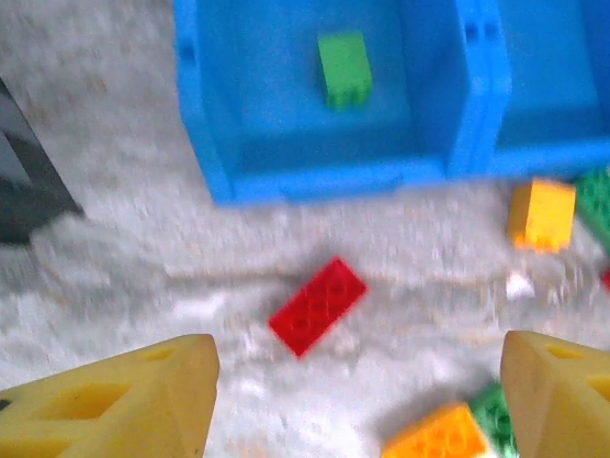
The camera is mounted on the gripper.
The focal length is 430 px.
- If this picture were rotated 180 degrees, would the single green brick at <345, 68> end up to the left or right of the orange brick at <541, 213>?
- right
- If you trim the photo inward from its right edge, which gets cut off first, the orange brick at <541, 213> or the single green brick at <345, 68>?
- the orange brick
